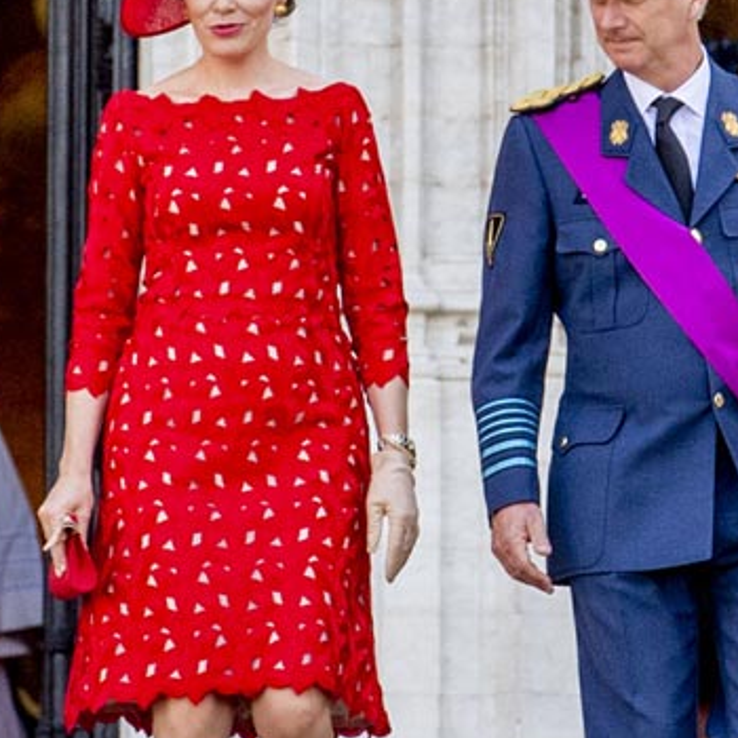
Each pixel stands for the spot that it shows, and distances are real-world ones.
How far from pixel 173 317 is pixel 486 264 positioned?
53cm

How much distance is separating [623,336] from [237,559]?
27.9 inches

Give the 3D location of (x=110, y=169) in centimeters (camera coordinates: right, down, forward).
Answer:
(-41, -32, 1525)

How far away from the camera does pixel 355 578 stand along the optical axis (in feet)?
49.3

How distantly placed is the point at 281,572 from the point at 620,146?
921mm

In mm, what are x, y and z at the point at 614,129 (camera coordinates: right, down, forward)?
(390, -380, 15152)

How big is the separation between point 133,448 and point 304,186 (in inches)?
20.4

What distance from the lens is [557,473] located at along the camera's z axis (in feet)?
49.3

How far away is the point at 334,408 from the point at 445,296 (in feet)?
15.9

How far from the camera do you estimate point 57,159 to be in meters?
20.9

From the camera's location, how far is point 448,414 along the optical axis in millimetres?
19765

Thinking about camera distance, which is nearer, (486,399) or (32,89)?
(486,399)

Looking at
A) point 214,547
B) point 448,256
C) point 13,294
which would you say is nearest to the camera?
point 214,547

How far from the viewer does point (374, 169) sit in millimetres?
15288

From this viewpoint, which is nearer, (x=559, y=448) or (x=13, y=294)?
(x=559, y=448)

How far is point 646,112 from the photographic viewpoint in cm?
1518

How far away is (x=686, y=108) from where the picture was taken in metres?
15.2

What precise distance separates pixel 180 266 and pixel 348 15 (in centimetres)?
499

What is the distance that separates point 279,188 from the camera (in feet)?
49.5

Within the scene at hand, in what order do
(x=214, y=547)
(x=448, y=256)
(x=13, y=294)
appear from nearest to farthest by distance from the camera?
(x=214, y=547) → (x=448, y=256) → (x=13, y=294)

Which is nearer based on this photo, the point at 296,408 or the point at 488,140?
the point at 296,408

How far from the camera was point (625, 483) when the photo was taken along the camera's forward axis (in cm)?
1477

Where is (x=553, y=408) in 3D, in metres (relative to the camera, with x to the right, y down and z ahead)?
(0.39, 0.08, 20.00)
